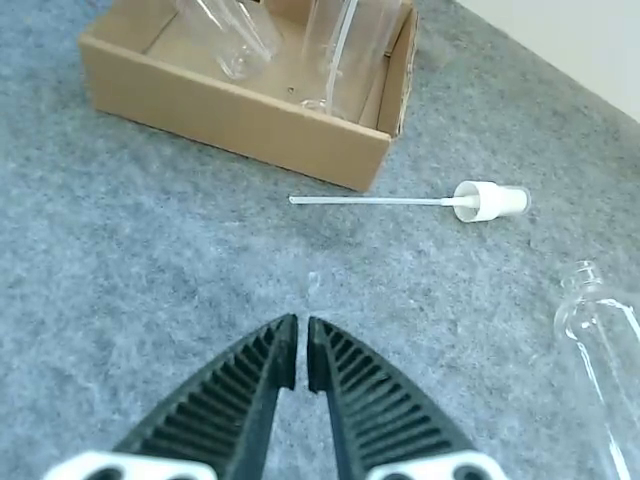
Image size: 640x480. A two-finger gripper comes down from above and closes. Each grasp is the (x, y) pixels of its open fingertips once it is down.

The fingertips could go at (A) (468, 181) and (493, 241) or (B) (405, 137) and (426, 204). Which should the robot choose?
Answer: A

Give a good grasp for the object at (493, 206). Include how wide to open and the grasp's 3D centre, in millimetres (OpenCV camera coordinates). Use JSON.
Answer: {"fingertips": [[410, 209], [542, 208]], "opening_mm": 89, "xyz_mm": [85, -18, 259]}

